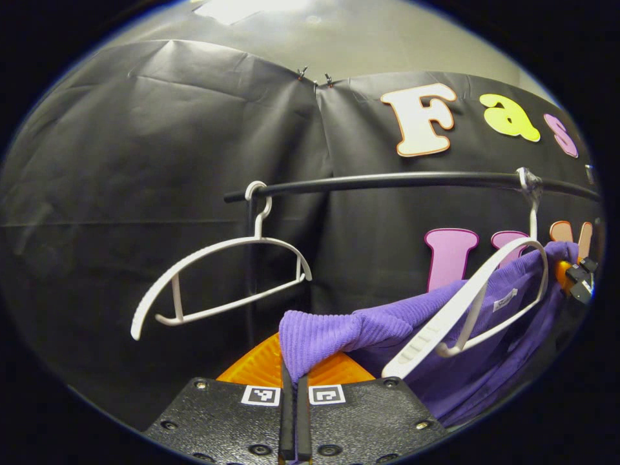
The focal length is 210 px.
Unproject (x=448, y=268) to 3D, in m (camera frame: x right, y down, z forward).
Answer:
(0.381, 0.109, 0.466)

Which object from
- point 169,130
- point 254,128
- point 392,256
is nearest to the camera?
point 169,130

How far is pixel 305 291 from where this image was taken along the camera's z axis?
621 mm

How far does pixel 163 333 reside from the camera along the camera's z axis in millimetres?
278

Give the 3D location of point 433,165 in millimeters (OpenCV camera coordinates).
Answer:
(366, -224, 505)

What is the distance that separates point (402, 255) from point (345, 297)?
0.219m

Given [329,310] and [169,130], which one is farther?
[329,310]

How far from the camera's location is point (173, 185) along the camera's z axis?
30.9cm

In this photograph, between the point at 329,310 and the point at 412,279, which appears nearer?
the point at 412,279

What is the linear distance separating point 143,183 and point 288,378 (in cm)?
38.1

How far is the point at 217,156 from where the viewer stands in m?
0.383

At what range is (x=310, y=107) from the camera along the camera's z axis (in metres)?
0.681

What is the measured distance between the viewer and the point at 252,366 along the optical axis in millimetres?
82

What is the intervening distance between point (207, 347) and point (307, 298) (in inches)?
14.17

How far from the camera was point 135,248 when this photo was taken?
0.814 feet

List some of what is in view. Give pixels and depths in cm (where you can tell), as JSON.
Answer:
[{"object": "rail", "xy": [411, 181], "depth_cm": 19.2}, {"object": "purple garment", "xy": [495, 355]}]

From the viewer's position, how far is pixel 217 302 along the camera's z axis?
0.361 metres

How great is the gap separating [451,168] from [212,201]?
626mm
